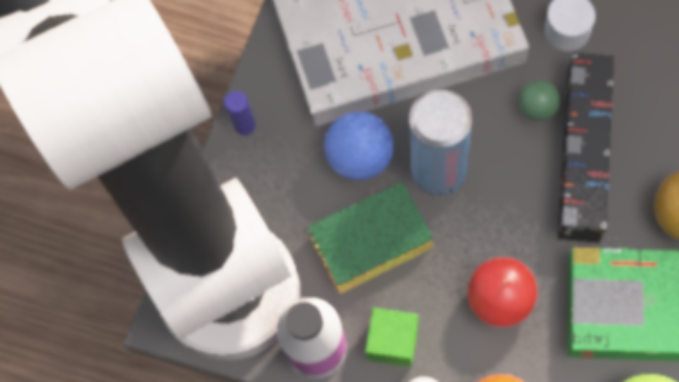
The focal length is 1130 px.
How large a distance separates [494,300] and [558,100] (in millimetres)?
218

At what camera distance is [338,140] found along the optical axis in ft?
3.44

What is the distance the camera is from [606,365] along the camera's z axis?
1.02 metres

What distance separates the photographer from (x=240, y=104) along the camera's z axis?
3.500 ft

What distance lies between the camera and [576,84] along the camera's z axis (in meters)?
1.07

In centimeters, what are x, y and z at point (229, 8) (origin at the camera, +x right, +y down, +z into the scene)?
(-17.5, -29.7, 189.2)

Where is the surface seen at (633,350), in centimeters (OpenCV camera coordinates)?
(26.0, 14.2, 98.2)

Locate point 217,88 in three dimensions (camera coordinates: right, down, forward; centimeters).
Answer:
(-19.0, -16.2, 184.5)

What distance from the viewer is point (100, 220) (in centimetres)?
178.3

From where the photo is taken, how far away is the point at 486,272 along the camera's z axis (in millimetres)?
1001

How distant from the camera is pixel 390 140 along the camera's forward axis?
1.06m

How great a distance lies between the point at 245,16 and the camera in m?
1.89

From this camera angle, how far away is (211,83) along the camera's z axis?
6.067 feet
